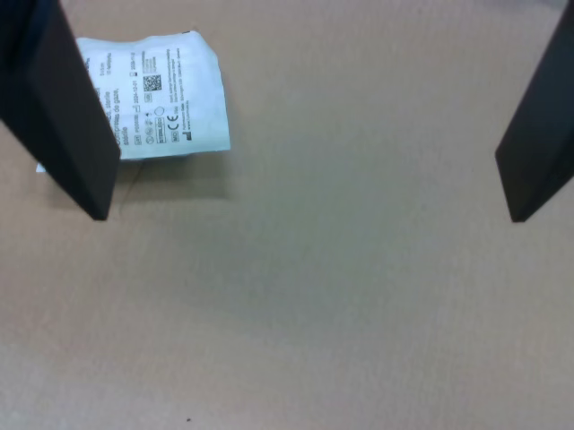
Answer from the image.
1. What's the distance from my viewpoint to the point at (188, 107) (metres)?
About 0.255 meters from the camera.
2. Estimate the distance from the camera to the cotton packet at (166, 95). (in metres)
The depth is 0.256 meters.
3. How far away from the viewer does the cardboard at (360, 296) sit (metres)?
I'd say 0.266 meters.
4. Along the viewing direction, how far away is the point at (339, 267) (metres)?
0.270 meters.
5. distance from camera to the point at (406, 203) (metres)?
About 0.290 meters from the camera.
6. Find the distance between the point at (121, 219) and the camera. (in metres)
Approximately 0.263 meters.
